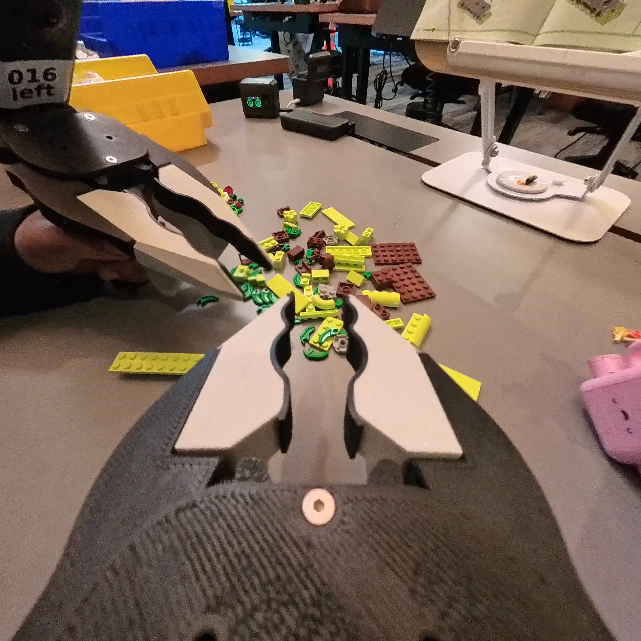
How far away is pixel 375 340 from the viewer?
0.099m

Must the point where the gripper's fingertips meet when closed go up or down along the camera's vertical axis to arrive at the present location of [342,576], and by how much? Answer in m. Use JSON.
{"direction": "down", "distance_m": 0.054}

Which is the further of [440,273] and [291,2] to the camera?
[291,2]

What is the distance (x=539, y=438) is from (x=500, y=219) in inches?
10.54

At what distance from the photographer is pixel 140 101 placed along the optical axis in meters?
0.394

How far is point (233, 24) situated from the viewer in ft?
12.417

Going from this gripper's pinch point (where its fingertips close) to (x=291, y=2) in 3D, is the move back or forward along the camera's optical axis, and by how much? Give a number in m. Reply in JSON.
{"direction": "forward", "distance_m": 1.860}

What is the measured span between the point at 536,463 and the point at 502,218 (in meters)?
0.287

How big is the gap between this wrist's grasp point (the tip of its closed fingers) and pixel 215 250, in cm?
11.7

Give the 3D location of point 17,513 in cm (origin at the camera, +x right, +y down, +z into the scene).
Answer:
(-16.4, 10.4, 14.5)

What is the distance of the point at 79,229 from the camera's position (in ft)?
0.484

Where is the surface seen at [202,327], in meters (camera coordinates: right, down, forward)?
(-0.099, 0.005, 0.226)

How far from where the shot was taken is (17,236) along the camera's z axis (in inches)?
7.24

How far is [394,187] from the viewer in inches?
15.13

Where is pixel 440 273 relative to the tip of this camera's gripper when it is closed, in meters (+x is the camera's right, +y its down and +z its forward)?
(0.118, -0.032, 0.113)

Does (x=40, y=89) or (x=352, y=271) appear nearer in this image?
(x=40, y=89)

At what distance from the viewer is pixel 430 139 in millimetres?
506

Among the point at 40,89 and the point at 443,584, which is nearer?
the point at 443,584

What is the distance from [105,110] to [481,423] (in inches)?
22.13

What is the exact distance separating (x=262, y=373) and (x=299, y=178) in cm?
39.3

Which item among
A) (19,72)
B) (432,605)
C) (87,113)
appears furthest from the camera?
(87,113)

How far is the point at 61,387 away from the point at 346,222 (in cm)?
30.0

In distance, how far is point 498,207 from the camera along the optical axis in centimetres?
33.8

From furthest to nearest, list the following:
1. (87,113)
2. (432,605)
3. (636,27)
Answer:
(636,27) → (87,113) → (432,605)

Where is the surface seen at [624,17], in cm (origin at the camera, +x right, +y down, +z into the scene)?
(23.2, -23.1, 20.5)

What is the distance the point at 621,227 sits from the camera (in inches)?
12.33

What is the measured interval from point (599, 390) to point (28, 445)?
1.150 feet
